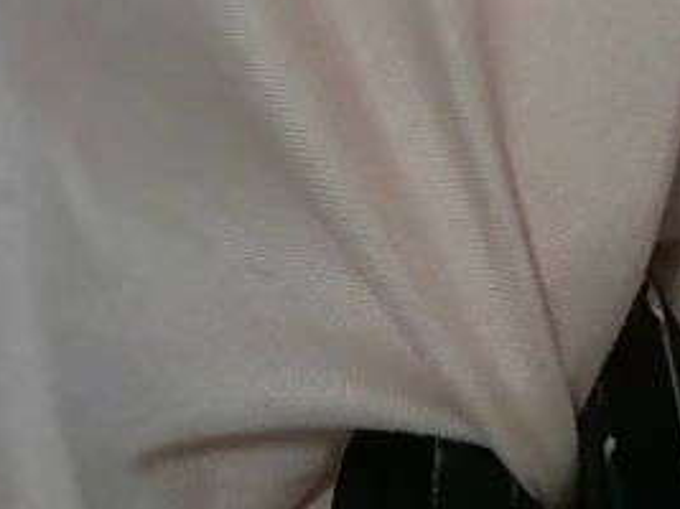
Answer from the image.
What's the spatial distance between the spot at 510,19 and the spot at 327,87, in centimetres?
Straight line: 1.5 centimetres.
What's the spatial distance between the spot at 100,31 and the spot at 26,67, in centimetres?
Straight line: 0.8 centimetres.
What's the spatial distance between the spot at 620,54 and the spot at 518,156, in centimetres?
Straight line: 1.1 centimetres.
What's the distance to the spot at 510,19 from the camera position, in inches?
It's roughly 3.1 inches from the lens.
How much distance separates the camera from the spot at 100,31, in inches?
About 3.6 inches from the camera.
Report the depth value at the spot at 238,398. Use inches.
I'd say 3.4 inches.
